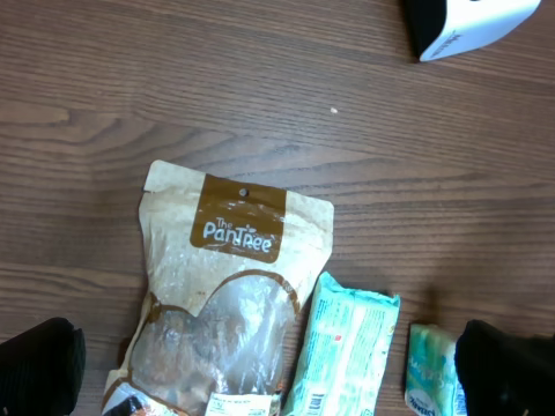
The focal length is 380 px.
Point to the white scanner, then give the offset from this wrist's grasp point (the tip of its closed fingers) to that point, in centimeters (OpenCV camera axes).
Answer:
[465, 23], offset (15.2, -17.7, 20.2)

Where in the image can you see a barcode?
[313, 401]

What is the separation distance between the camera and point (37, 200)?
11.02 inches

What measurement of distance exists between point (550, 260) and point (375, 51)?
27.0 cm

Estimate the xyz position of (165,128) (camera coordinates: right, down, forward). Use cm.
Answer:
(-9.1, -6.4, 30.1)

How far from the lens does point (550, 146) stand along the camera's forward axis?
38.3 cm

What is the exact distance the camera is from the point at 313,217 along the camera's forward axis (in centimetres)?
31.7

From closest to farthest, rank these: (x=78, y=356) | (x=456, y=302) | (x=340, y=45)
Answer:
(x=78, y=356) < (x=340, y=45) < (x=456, y=302)

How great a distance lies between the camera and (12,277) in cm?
27.6

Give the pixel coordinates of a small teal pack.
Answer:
(430, 369)

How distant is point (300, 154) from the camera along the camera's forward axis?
1.069ft

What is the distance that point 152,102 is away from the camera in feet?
0.98

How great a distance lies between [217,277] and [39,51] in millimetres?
224

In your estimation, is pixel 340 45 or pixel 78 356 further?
pixel 340 45

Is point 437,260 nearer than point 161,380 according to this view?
No

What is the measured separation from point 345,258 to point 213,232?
0.12 m

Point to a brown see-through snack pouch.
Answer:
[232, 288]

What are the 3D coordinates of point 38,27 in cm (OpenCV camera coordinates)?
(-18.6, -14.1, 28.1)

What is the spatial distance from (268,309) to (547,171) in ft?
1.02

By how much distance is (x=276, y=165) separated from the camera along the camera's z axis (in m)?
0.32

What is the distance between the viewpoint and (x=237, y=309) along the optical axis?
28.2 centimetres

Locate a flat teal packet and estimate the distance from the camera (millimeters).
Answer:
[346, 340], 309 millimeters
